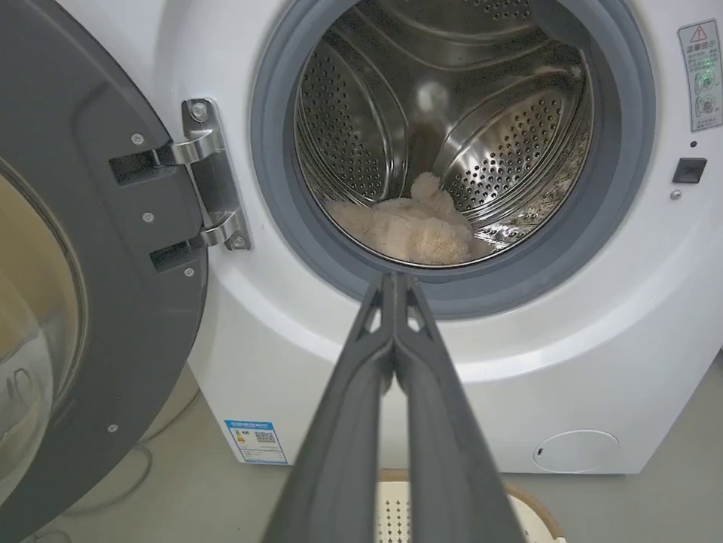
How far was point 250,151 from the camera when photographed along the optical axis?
334 mm

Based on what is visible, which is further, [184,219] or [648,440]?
[648,440]

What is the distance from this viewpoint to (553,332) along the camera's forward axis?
1.288 feet

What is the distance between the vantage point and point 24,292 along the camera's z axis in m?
0.232

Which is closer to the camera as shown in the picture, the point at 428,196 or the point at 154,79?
the point at 154,79

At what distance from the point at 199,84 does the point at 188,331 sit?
0.699ft

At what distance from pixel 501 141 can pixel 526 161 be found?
0.199 ft

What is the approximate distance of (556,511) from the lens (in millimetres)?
497

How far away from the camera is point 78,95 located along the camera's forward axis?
0.242 meters

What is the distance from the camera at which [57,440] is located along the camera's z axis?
0.323 meters

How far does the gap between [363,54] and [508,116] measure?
268 millimetres

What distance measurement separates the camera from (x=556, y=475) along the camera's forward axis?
0.538m

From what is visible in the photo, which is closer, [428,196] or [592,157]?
[592,157]

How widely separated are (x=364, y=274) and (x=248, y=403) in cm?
24.8

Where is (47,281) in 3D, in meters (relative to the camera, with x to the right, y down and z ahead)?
(-0.205, 0.007, 0.256)

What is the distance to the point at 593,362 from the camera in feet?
1.248

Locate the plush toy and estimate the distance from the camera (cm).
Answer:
(409, 234), 48.9 cm

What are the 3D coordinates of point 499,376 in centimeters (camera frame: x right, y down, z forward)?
(15.9, 12.2, 41.2)
